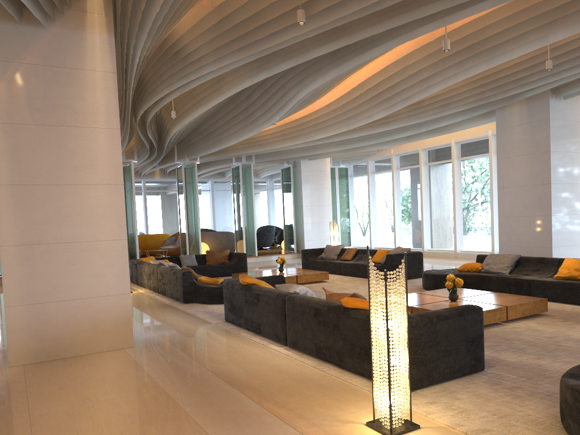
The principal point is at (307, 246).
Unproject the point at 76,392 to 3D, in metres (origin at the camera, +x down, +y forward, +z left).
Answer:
(1.24, 4.29, 1.97)

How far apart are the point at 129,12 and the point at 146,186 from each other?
1808 centimetres

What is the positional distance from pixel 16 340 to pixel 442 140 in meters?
13.1

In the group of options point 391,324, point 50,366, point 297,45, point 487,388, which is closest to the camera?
point 391,324

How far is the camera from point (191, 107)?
9.86 meters

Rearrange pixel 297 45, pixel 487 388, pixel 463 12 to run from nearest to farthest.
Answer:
pixel 487 388 < pixel 463 12 < pixel 297 45

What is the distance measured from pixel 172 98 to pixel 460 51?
15.3ft

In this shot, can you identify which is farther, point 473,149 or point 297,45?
point 473,149

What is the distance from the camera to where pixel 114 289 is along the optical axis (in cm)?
569

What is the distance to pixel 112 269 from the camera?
5.68 metres

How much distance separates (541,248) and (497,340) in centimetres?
550

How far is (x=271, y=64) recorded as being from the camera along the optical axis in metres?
7.21

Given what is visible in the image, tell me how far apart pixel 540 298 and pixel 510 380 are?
2839 millimetres

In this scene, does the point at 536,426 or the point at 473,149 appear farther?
the point at 473,149

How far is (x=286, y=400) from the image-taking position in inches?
152

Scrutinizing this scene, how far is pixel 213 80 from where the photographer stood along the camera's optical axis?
27.7 ft

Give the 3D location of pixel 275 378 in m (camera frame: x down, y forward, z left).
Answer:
(1.16, 4.42, 0.28)

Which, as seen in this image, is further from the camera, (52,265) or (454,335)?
(52,265)

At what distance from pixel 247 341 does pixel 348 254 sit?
704 cm

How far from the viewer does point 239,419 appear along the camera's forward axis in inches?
139

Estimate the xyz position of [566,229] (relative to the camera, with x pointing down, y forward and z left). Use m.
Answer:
(-0.35, 10.06, -5.19)

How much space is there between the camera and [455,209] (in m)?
15.1

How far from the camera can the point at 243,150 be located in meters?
15.5
